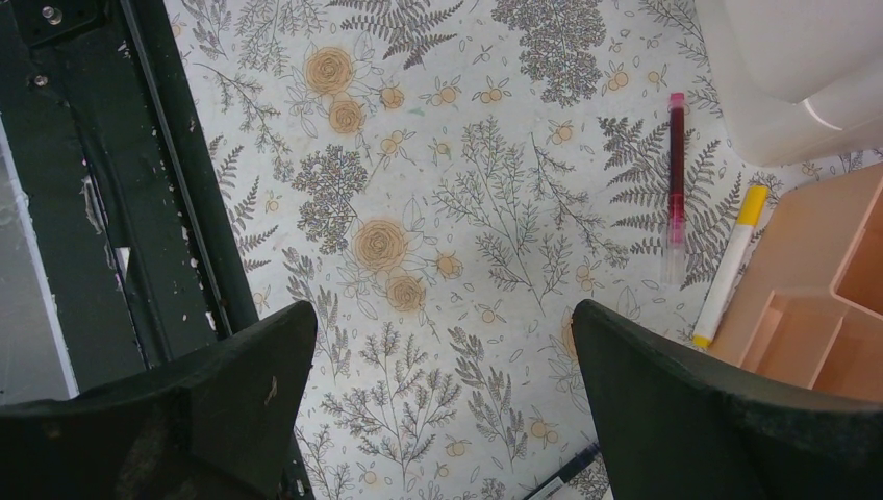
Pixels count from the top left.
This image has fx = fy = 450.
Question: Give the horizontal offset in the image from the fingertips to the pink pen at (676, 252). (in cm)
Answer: right: 16.8

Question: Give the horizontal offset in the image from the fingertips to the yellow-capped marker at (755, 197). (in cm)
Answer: right: 22.2

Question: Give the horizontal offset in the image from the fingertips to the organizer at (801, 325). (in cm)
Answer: right: 22.3

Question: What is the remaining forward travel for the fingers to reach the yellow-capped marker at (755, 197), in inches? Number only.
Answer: 6.1

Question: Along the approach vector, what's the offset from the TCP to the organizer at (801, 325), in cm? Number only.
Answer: 6.4

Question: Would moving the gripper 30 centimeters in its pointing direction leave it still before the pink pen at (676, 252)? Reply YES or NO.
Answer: NO.

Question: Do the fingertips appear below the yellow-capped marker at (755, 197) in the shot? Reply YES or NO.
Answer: YES.

